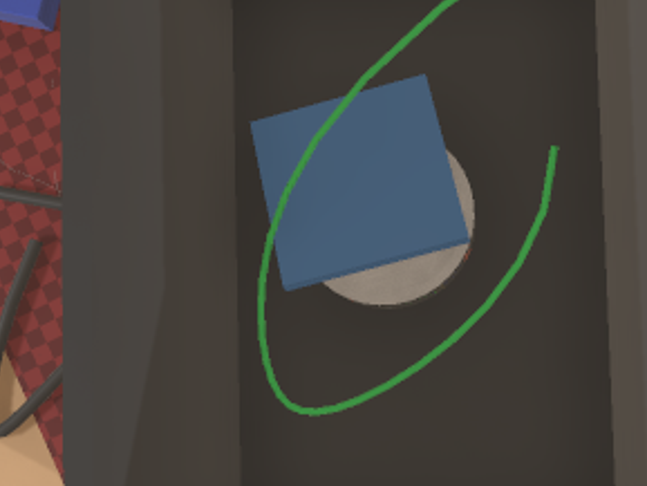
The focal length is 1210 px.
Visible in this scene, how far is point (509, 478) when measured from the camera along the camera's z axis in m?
0.574

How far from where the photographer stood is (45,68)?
2.085ft

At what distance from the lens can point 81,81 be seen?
0.397 m

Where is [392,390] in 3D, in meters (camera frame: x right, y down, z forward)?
(0.034, 0.072, 0.587)

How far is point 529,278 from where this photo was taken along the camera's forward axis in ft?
1.916

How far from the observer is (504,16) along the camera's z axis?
60.1cm

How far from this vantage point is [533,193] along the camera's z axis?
1.931 feet

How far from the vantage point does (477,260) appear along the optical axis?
1.931 ft

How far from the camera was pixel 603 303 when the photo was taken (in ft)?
1.894

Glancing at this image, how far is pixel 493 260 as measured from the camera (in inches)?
23.13
